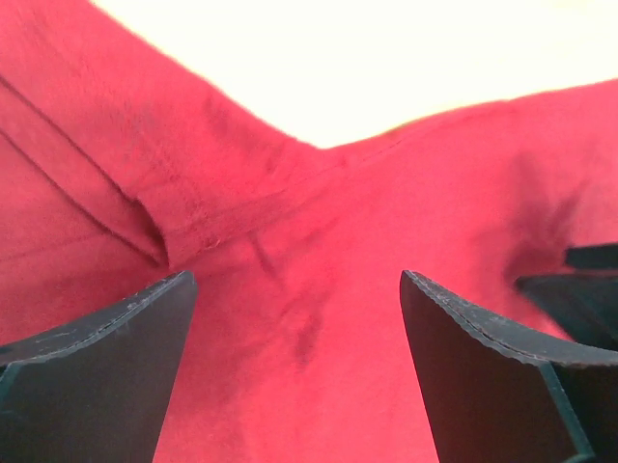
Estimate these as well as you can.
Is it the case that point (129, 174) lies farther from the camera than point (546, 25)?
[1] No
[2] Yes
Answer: 1
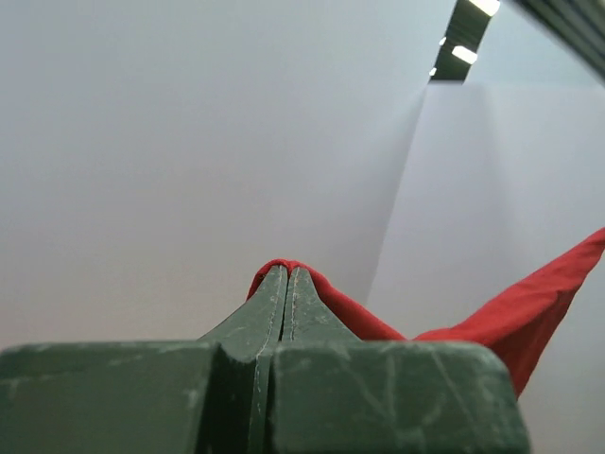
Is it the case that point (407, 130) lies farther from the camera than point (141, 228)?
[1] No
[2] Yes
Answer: 2
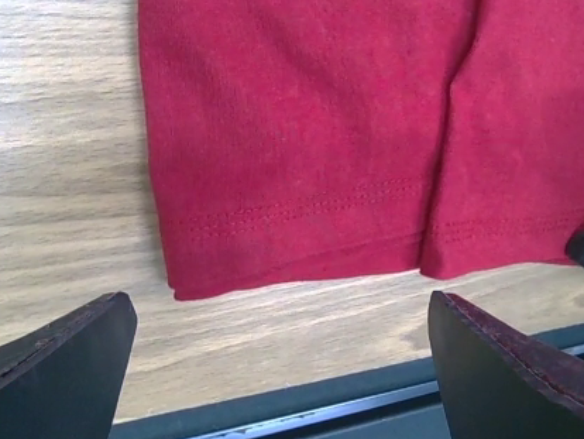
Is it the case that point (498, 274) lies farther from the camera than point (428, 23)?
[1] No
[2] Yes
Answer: 2
